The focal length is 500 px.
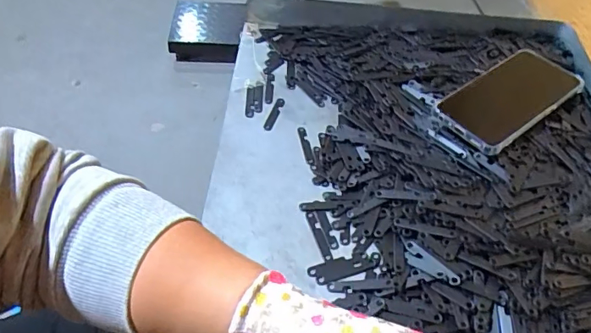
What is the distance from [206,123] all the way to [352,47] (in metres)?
1.21

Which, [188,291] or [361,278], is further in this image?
[361,278]

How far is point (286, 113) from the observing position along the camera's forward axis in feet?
1.76

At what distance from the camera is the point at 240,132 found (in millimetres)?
508

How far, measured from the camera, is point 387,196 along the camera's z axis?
44.6 cm

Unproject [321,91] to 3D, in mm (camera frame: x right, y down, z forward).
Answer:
(29, -83, 559)

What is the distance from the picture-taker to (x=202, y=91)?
1.82 m

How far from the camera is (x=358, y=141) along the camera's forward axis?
49.5 centimetres

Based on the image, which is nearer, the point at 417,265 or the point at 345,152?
the point at 417,265

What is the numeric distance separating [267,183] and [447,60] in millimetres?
268

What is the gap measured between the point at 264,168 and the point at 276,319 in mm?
228

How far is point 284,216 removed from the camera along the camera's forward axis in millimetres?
437

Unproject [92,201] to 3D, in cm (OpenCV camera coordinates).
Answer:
(-12.6, 2.2, 31.2)

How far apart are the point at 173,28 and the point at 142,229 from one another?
175.4 centimetres

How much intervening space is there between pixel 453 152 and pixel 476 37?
212mm

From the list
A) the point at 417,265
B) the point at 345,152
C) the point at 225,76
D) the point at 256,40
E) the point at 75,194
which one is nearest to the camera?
the point at 75,194

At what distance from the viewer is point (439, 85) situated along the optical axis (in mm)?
535

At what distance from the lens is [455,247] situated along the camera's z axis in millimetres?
407

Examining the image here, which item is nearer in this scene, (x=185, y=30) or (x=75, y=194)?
(x=75, y=194)

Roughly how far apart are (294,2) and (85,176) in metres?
0.40

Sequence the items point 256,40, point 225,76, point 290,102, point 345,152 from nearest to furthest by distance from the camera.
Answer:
1. point 345,152
2. point 290,102
3. point 256,40
4. point 225,76

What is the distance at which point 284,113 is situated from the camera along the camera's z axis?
53.6 centimetres

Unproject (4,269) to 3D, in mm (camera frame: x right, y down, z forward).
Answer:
(-176, 62, 304)
